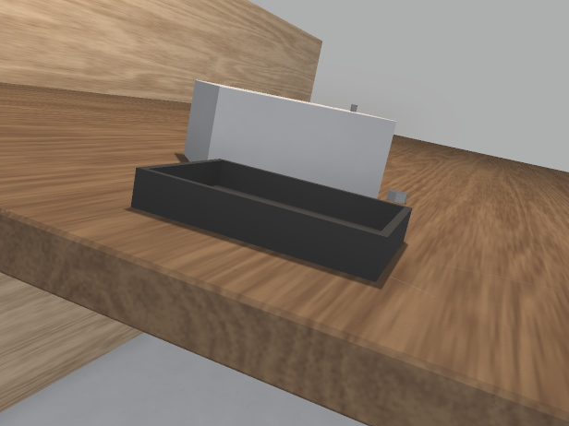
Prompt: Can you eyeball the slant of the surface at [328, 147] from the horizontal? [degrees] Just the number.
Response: 90

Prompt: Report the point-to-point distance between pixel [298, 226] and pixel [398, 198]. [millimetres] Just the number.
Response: 240

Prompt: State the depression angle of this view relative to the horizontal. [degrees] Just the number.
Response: 13

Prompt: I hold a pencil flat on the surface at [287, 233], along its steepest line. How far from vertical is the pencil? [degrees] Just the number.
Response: 0

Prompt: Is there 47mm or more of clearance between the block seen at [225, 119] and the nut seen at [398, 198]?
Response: no

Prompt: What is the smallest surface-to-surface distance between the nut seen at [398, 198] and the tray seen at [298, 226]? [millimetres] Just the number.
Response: 141

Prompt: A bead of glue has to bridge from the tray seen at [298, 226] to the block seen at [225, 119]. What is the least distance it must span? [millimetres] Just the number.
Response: 29

